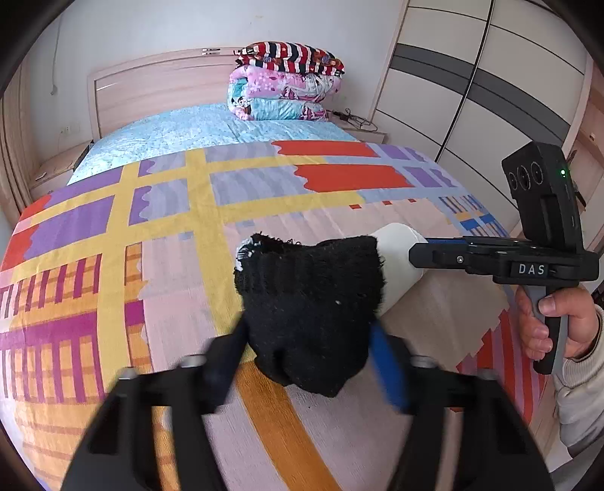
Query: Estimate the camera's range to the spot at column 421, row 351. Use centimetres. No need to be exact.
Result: Around 15 cm.
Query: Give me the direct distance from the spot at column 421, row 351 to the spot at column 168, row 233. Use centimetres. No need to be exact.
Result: About 22 cm.
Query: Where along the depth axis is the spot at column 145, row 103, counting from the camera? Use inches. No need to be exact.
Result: 40 in, roughly.
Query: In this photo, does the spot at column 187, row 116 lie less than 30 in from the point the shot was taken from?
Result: No
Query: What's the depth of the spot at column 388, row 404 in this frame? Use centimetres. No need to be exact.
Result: Depth: 12 cm.
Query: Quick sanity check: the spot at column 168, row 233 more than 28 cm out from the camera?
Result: No
